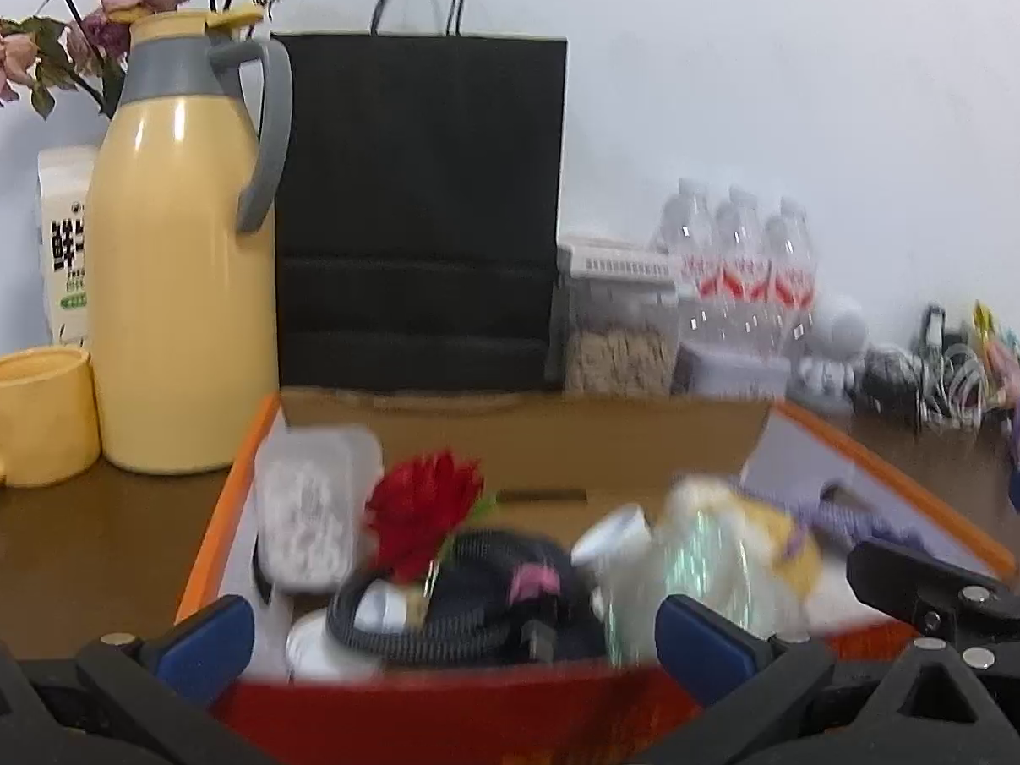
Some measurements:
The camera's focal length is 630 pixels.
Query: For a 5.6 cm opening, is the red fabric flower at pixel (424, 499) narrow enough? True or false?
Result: True.
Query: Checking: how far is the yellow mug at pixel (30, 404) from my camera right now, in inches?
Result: 13.7 in.
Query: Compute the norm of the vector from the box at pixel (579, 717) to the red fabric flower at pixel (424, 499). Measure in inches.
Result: 4.2 in.
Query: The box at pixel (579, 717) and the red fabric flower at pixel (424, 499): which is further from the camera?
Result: The red fabric flower.
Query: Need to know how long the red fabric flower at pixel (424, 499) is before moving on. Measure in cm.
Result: 5.2 cm.
